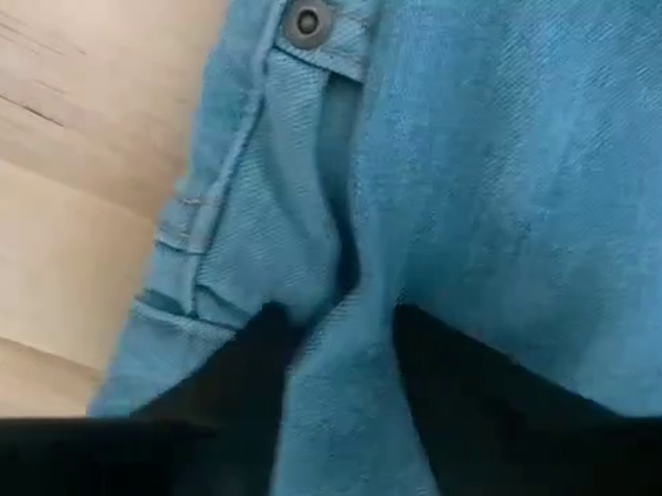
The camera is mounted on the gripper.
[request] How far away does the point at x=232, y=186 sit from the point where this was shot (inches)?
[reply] 3.8 in
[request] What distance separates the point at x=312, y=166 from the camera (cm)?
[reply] 9.6 cm
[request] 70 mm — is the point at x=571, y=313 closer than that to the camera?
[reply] no
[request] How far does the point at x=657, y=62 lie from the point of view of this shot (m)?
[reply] 0.100 m
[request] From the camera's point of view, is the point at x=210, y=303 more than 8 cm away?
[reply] yes
